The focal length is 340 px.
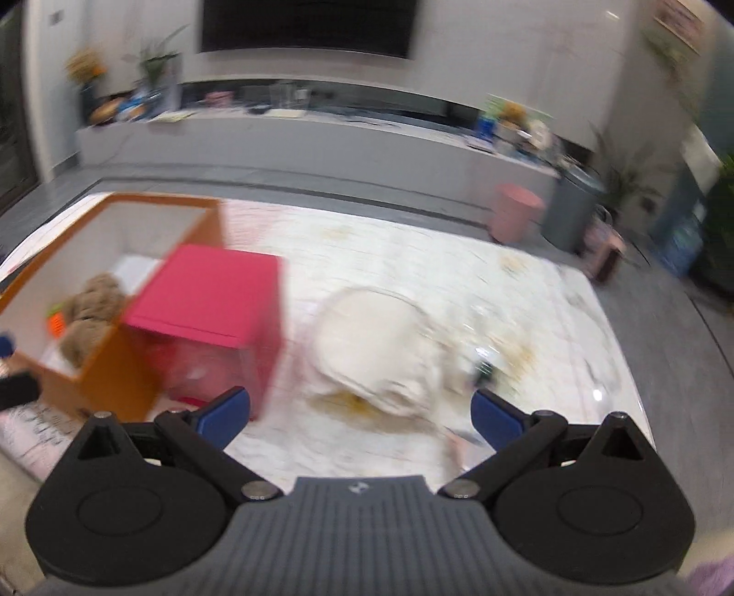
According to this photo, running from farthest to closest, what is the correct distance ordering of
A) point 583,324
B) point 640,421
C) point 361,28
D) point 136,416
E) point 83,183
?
point 83,183 → point 361,28 → point 583,324 → point 640,421 → point 136,416

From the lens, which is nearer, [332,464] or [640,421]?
[332,464]

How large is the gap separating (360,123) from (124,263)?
1.42 meters

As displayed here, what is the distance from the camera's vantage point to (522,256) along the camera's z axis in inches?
23.63

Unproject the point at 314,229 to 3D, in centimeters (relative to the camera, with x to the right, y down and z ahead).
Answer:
(-7.9, -13.5, 56.9)

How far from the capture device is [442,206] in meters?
1.61

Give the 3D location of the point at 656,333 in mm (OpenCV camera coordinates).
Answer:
(1364, 111, 1155)

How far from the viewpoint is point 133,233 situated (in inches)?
17.17

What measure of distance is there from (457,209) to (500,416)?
5.413 feet

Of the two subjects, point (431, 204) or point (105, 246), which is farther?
point (431, 204)

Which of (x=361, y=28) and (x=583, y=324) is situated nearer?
(x=583, y=324)

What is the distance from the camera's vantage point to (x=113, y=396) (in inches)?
9.44

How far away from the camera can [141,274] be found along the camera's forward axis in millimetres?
433

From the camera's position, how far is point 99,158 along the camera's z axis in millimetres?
1653

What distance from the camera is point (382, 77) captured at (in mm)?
1499

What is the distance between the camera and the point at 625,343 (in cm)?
108.1

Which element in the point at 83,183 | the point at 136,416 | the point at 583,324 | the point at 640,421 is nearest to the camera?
the point at 136,416

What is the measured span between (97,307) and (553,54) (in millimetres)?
2058

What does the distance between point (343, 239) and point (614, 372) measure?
48.7 cm

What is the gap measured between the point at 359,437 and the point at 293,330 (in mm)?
154

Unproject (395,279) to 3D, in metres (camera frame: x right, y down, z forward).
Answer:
(0.049, -0.044, 0.500)

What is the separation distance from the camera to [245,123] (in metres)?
1.51
